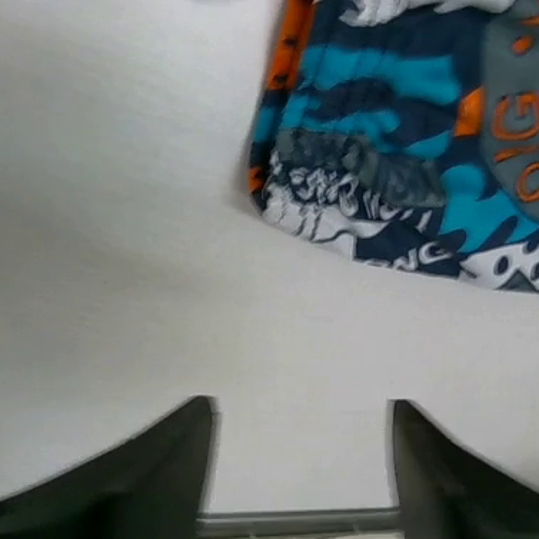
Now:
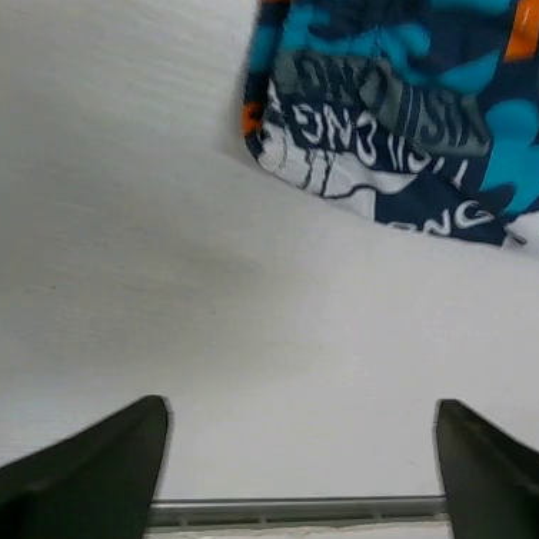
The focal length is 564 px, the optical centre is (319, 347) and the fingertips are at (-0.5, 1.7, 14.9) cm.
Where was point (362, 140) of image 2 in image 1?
[343, 196]
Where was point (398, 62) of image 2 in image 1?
[373, 137]
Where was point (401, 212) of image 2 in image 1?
[375, 251]
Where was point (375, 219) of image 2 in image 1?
[354, 257]
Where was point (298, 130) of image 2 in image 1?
[293, 190]
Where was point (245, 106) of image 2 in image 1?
[250, 170]
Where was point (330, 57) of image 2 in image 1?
[320, 134]
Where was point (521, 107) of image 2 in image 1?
[469, 171]
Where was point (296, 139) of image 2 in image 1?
[292, 197]
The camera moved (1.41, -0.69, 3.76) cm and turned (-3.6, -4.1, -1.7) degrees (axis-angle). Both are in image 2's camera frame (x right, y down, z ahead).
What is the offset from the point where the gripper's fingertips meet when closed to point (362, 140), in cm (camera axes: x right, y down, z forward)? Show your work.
Same point in image 1: (343, 196)
Lens distortion: small
With the camera's turn undone = (343, 196) rotated by (3.6, 4.1, 1.7) degrees = (390, 158)
Shift in x = 390 - 362 = 28 px
Pixels from centre = 390 - 319 = 71 px
Depth = (focal length * move right - pixels from centre * move ahead) / shift = (564 * 1.41 - 71 * 3.76) / 28 = (795.24 - 266.96) / 28 = 528.28 / 28 = 18.9 cm
Right of the camera = (x - centre x) * depth / focal length = (362 - 319) * 18.9 / 564 = 1.4 cm
Down from the camera = (y - centre y) * depth / focal length = (140 - 347) * 18.9 / 564 = -6.9 cm
Offset = (right, down, depth) - fingertips = (1.4, -6.9, 18.9) - (-0.5, 1.7, 14.9) = (1.9, -8.6, 4.0) cm
Would the fingertips close on that exact spot? no
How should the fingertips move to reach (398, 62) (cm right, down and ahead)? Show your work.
Same point in image 1: (373, 137)
Lens distortion: small
With the camera's turn undone = (373, 137) rotated by (3.6, 4.1, 1.7) degrees = (423, 96)
Shift in y = 96 - 62 = 34 px
Pixels from centre = 96 - 347 = -251 px
Depth = (focal length * move down - pixels from centre * move ahead) / shift = (564 * (-0.69) - (-251) * 3.76) / 34 = (-389.16 - (-943.76)) / 34 = 554.6 / 34 = 16.3 cm
Right of the camera = (x - centre x) * depth / focal length = (398 - 319) * 16.3 / 564 = 2.3 cm
Down from the camera = (y - centre y) * depth / focal length = (62 - 347) * 16.3 / 564 = -8.2 cm
Offset = (right, down, depth) - fingertips = (2.3, -8.2, 16.3) - (-0.5, 1.7, 14.9) = (2.8, -9.9, 1.4) cm
Would the fingertips close on that exact spot? no
